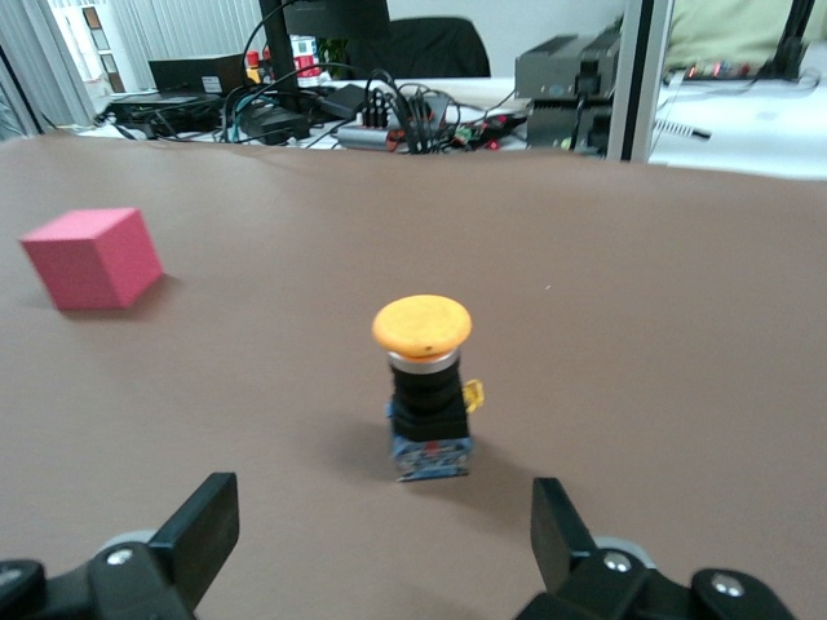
my fingertips and the red cube near (93,257): how far apart? (in millimetres) Answer: 310 mm
